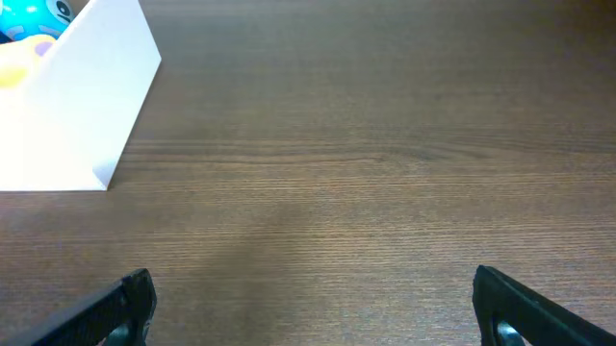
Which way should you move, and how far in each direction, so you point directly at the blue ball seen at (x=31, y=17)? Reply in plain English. To line the gripper up with the blue ball seen at (x=31, y=17), it should move 9.7 inches left and 3.2 inches up.
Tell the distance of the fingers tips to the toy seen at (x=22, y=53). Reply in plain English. Right now, the toy seen at (x=22, y=53) is 10.3 inches from the gripper tips.
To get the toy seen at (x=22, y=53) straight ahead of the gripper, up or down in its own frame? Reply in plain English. To aim directly at the toy seen at (x=22, y=53), the end effector must shift, in its own frame, up.
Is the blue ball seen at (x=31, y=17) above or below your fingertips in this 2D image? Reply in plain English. The blue ball seen at (x=31, y=17) appears above the fingertips in the 2D image.
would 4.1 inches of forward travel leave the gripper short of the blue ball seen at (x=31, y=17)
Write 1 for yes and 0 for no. 1
